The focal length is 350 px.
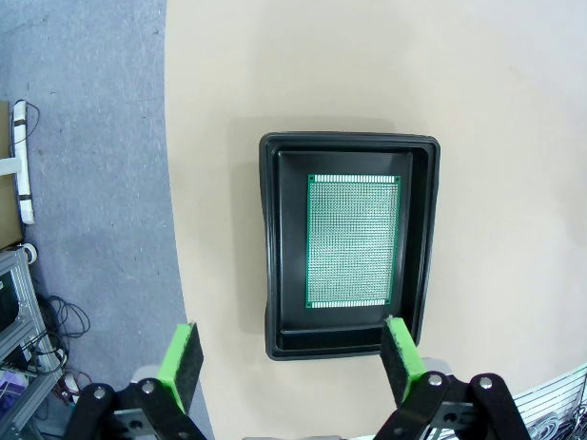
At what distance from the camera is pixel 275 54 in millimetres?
255

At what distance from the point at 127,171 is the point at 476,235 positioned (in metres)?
1.116

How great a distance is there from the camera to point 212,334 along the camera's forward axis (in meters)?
0.304

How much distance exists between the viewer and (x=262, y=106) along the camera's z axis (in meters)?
0.263

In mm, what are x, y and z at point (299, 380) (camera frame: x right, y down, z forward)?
(6, 163, 323)

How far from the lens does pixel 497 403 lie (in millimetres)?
78

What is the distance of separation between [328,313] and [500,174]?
0.703ft

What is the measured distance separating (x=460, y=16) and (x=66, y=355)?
1.723 m

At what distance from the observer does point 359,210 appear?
28.4cm

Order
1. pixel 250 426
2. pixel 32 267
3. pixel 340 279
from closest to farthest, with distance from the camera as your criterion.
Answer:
pixel 340 279
pixel 250 426
pixel 32 267

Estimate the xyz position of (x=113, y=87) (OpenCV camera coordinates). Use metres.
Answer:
(-0.629, -0.465, 1.029)

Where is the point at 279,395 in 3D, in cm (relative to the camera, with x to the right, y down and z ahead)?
(-1.5, 18.3, 32.6)

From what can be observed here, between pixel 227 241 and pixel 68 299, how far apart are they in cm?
129.9

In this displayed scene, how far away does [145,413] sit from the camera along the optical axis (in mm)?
91

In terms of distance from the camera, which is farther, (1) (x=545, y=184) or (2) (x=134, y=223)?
(2) (x=134, y=223)

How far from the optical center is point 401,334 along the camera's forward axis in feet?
0.395

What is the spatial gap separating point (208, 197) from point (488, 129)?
0.262m

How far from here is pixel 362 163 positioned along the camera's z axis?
27.4 cm

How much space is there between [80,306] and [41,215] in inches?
15.97

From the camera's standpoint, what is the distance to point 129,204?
3.691 ft

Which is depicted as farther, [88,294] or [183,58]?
[88,294]

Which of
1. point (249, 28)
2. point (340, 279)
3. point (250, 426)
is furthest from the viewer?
point (250, 426)

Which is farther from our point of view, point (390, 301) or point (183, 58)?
point (390, 301)
